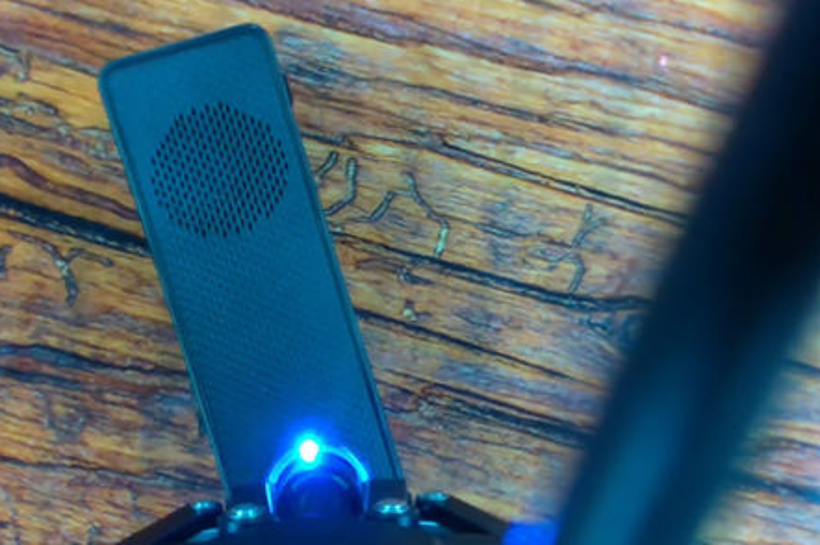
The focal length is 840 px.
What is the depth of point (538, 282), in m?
0.34
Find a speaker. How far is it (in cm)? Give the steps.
Pixel: (195, 95)
Edges: (180, 43), (298, 441)
Span in the image = √((298 - 180)² + (441 - 43)²) = 415 px
True span ≈ 13.4 cm
Distance from the camera = focal length × true span / span in the image = 840 × 13.4 / 415 = 27.1 cm
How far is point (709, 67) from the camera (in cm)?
33.9
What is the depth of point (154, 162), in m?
0.27
